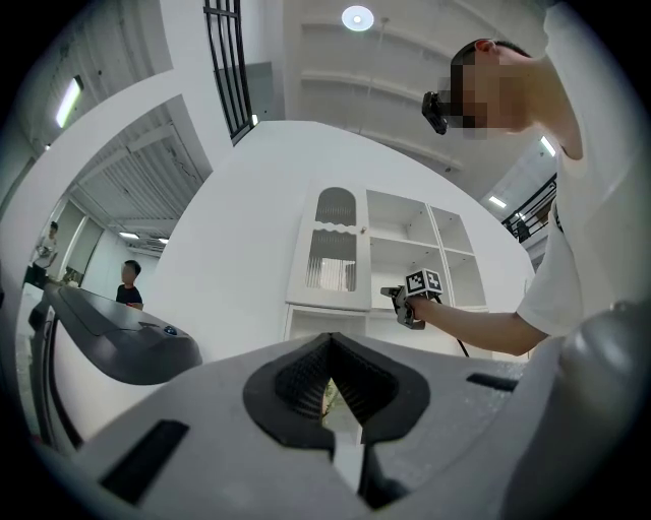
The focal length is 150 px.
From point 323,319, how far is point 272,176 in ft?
3.787

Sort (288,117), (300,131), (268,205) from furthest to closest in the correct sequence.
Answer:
(288,117)
(300,131)
(268,205)

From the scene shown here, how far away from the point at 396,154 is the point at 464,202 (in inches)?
37.73

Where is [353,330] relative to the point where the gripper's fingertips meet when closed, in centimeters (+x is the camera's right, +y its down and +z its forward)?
(10.8, 26.2, 51.6)

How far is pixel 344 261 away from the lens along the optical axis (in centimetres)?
58.2

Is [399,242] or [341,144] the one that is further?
[341,144]

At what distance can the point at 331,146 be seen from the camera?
1449 millimetres

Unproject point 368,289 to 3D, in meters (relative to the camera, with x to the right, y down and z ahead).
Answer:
(0.152, 0.115, 0.540)

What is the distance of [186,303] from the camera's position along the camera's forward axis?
0.665m

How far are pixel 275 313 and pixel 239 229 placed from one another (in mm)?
582

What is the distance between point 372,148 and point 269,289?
1.842 m

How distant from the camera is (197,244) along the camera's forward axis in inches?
32.50

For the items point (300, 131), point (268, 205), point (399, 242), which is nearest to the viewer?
point (399, 242)

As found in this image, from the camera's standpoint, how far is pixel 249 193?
1.038 meters

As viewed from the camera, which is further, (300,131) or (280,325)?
(300,131)

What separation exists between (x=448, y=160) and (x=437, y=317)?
6479mm

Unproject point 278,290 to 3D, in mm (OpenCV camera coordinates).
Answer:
(-246, 166, 749)

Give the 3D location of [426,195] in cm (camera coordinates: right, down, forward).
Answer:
(93.8, -59.1, 123.6)

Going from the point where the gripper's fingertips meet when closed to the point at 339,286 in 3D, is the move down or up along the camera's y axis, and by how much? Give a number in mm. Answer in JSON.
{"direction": "down", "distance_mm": 49}

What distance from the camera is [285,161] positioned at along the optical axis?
1.249m

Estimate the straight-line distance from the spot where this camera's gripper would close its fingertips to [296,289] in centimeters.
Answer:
42.7

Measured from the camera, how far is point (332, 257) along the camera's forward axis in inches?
23.07

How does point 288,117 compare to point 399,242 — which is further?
point 288,117

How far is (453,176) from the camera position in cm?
412.3

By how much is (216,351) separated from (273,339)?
1.003 ft

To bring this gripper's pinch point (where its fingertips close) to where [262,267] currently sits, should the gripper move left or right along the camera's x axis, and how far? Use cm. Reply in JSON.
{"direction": "left", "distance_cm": 35.4}

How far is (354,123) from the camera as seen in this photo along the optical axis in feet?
11.863
